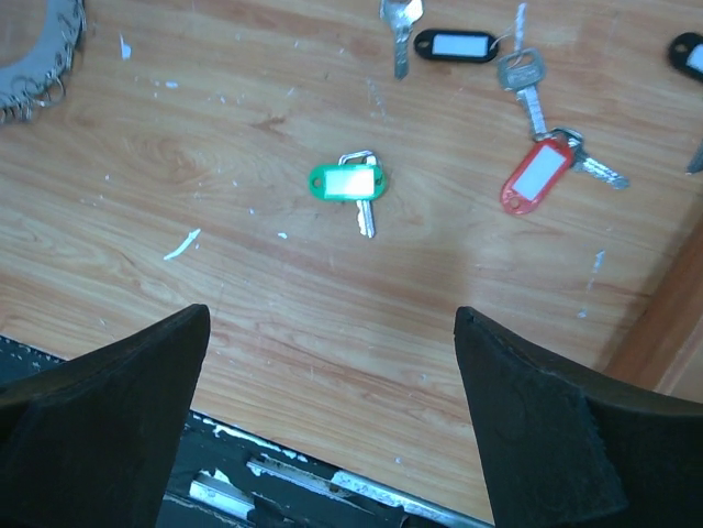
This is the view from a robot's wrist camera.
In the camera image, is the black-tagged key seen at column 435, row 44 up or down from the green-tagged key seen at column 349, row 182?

up

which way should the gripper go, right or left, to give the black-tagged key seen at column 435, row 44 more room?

left

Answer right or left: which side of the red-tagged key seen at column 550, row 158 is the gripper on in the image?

left

